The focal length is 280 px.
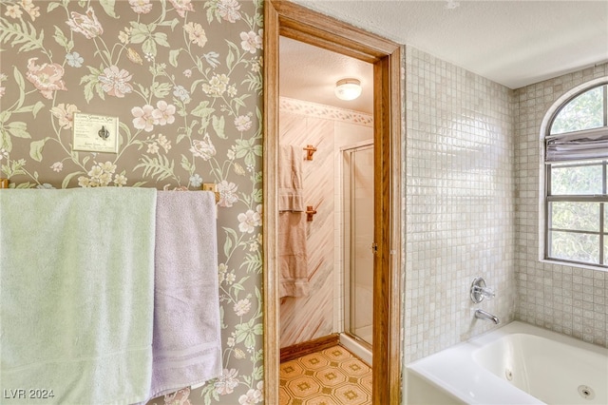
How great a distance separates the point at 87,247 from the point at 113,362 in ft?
1.06

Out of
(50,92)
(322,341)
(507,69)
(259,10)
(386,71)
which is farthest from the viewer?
(322,341)

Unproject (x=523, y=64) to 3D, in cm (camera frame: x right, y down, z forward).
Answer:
(133, -84, 170)

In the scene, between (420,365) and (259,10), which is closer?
(259,10)

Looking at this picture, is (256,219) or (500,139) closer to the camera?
(256,219)

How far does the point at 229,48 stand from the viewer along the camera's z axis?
3.38 ft

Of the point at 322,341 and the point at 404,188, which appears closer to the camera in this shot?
the point at 404,188

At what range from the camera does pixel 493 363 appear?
67.9 inches

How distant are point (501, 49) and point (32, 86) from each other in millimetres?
2038

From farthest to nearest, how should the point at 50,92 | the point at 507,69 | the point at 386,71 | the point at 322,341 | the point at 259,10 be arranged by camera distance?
the point at 322,341 → the point at 507,69 → the point at 386,71 → the point at 259,10 → the point at 50,92

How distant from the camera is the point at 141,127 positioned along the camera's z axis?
2.94 ft

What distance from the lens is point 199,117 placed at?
0.98m

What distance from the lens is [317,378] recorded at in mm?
2230

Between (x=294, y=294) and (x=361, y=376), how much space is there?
833mm

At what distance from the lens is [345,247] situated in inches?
111

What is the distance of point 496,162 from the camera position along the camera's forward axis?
1939 millimetres

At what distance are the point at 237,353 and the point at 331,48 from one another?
1369 mm

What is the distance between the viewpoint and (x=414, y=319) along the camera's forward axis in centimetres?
152

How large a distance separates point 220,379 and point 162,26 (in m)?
1.23

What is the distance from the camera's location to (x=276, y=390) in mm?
1121

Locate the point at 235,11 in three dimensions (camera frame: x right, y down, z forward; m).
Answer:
(-0.26, -0.71, 1.04)

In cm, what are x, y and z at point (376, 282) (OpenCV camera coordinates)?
(39, 43, 152)

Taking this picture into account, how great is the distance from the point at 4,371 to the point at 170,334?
0.37 meters
